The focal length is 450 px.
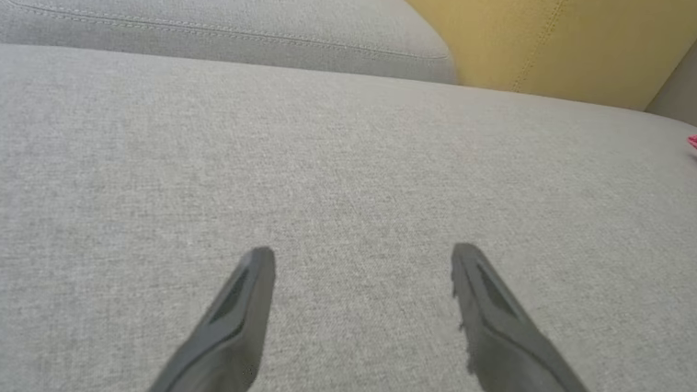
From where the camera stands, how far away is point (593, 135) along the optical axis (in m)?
0.376

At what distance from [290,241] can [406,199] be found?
6.9cm

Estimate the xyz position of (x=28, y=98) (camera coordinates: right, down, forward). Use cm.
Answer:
(-15.8, -4.8, 22.5)

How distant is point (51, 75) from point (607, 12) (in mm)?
598

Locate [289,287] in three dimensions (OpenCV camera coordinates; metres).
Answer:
(-0.022, 0.034, 0.164)

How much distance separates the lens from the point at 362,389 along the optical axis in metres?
0.141

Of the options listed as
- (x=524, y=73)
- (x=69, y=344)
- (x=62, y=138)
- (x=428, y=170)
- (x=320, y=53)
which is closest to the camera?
(x=69, y=344)

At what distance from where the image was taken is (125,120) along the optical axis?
8.92 inches

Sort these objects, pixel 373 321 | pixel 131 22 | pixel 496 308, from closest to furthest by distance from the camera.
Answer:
pixel 496 308 < pixel 373 321 < pixel 131 22

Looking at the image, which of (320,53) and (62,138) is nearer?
(62,138)

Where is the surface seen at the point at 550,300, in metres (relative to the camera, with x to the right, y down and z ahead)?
(0.089, 0.046, 0.192)

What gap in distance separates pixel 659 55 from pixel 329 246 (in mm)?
674

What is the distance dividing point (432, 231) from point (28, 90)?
217mm

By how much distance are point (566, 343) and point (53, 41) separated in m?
0.479

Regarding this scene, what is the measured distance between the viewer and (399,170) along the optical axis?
0.797ft

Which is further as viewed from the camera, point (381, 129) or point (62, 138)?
point (381, 129)

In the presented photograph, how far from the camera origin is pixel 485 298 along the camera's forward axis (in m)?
0.086

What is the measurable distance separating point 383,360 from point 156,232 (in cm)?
9.6

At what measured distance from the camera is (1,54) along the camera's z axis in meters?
0.266

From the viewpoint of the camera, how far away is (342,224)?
198mm

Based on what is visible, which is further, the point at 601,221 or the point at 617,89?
the point at 617,89

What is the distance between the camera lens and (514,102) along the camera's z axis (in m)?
0.404

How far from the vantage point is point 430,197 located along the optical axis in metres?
0.229
